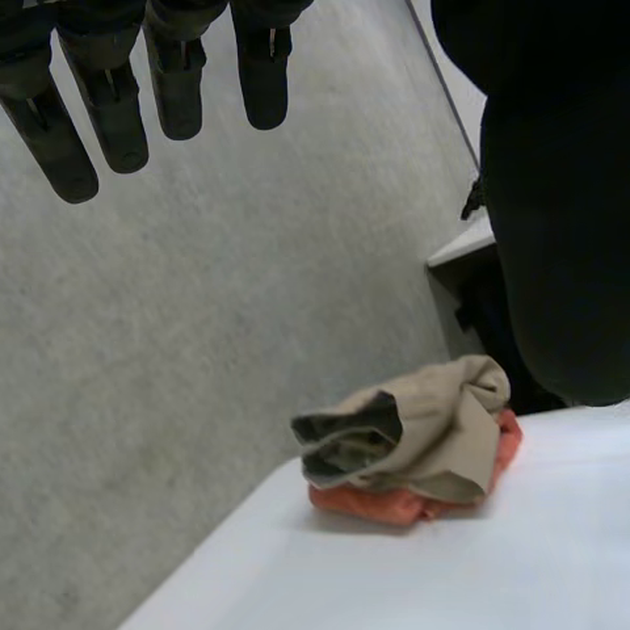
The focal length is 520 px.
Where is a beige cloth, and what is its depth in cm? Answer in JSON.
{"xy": [419, 432], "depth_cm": 50.6}
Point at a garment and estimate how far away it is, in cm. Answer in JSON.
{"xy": [399, 505], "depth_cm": 53.9}
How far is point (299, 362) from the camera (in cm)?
108.3
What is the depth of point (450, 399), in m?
0.54
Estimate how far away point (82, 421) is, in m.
0.70
